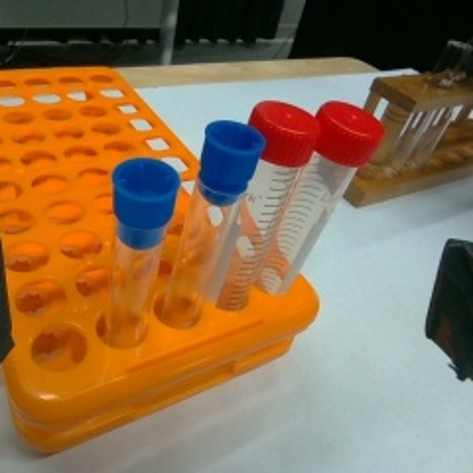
From this view, does the blue cap at (146, 180) appear narrower than 30 mm? Format: JSON

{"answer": true}

Which horizontal direction does the blue-capped tube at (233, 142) take toward the orange rack at (42, 127) in this image, right or left? Format: JSON

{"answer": "left"}

What horizontal direction, left or right, takes the blue cap at (146, 180) to the blue-capped tube in this picture? Format: JSON

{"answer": "right"}

To get the blue-capped tube over to the orange rack at (42, 127), would it have to move closer to the camera or farther from the camera? Format: JSON

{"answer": "farther"}

